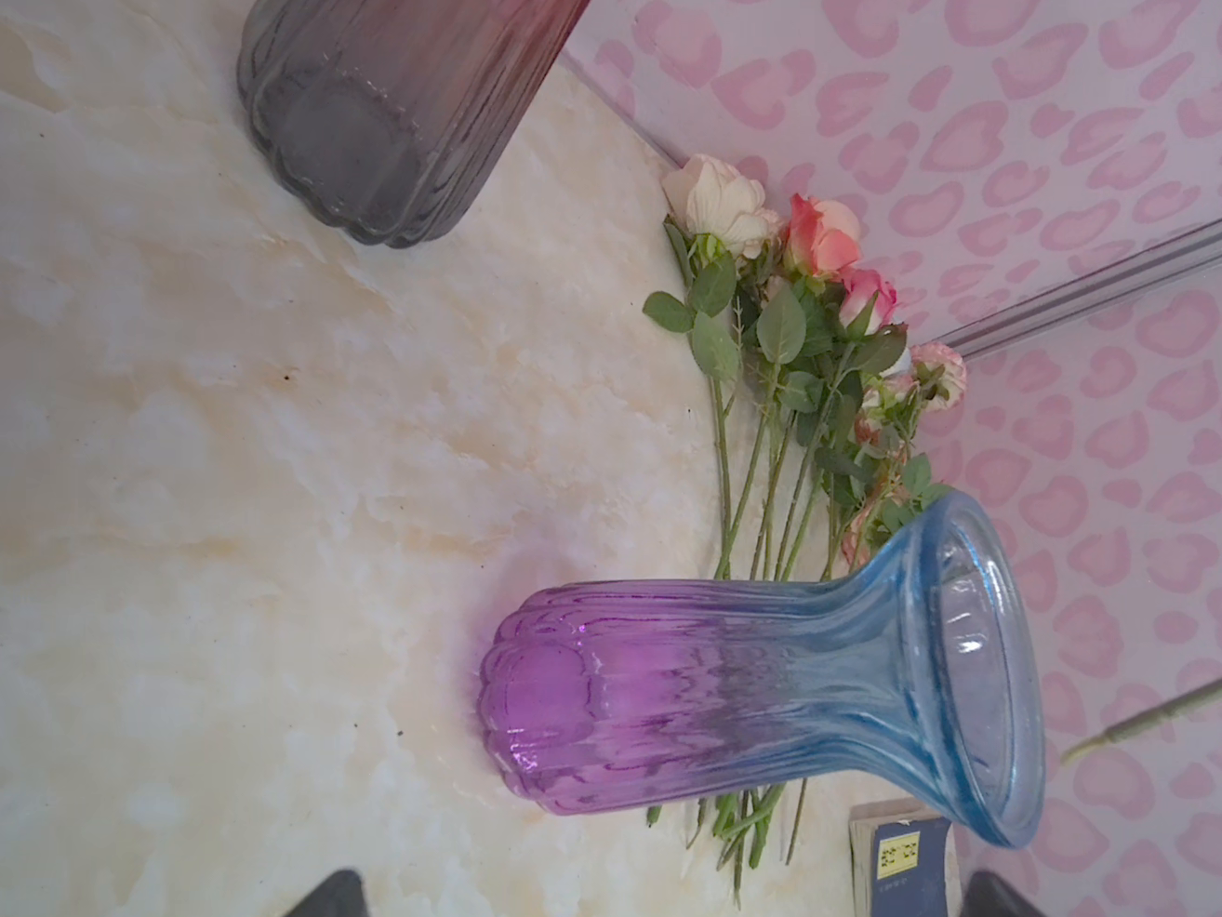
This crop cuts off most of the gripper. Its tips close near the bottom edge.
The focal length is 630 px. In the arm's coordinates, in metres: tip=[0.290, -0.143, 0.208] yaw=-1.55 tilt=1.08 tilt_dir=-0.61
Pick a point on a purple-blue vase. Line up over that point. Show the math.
Purple-blue vase: pixel (658, 692)
Going straight down, the gripper lands at: (224, 838)
Offset right in the image ≈ 0.103 m
Offset up in the image ≈ 0.046 m
Image right, in the arm's axes = (cos(yaw), sin(yaw)) = (cos(-1.55), sin(-1.55)) = (0.021, -1.000)
Image up, in the arm's axes = (-sin(yaw), cos(yaw)) = (1.000, 0.021)
Move = offset right × image right + offset up × image up = 0.103 × (0.021, -1.000) + 0.046 × (1.000, 0.021) = (0.048, -0.102) m
New position = tip + move = (0.290, -0.143) + (0.048, -0.102) = (0.338, -0.245) m
Length of the move = √(0.048² + (-0.102)²) = 0.113 m
Lined up before the move (within 0.02 m)? 0.113 ≥ 0.02, so no
